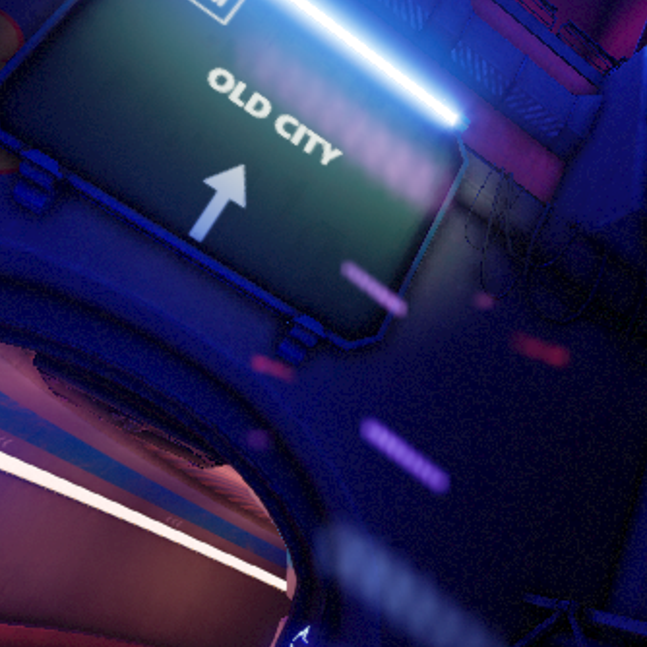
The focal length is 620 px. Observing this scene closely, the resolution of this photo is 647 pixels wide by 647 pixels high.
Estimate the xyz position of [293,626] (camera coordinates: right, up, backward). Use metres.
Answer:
(-0.68, -7.59, -15.20)

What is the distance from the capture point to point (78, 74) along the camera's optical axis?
11.4 m

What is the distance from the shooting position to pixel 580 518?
514 inches

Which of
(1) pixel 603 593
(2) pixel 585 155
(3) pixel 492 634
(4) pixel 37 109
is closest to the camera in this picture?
(4) pixel 37 109

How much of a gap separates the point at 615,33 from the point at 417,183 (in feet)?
76.5

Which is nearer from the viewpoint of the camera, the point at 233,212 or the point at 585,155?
the point at 233,212

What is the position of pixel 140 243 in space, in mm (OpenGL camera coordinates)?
(-3204, 1406, -11671)

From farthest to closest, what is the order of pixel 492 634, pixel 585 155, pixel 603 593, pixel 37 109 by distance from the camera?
1. pixel 585 155
2. pixel 603 593
3. pixel 492 634
4. pixel 37 109

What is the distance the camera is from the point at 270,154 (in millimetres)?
12171

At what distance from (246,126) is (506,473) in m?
8.74

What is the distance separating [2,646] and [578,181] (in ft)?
110

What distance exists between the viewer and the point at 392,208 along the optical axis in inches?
501

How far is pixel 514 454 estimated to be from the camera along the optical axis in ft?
42.5

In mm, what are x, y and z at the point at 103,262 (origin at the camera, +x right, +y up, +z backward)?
(-3755, 1027, -11393)

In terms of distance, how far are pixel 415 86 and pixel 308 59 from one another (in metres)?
2.22

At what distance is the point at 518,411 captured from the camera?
13223 millimetres

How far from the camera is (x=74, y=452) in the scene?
31.1 metres

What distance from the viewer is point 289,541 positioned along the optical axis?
15.7 meters

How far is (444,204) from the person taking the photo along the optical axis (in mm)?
12970

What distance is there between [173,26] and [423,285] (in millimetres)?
6850

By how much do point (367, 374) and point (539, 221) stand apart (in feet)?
17.9

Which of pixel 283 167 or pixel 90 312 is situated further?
pixel 90 312
